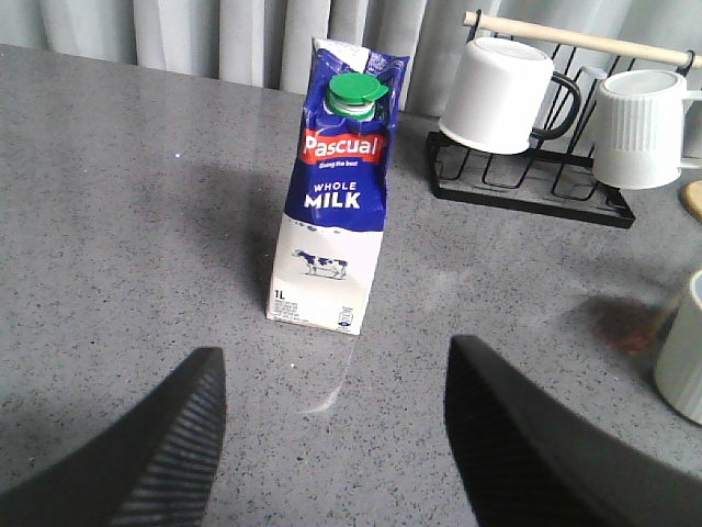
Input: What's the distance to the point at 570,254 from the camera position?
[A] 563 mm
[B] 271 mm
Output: A
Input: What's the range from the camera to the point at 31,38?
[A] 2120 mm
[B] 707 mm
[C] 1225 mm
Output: B
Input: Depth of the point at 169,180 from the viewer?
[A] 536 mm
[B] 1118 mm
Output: A
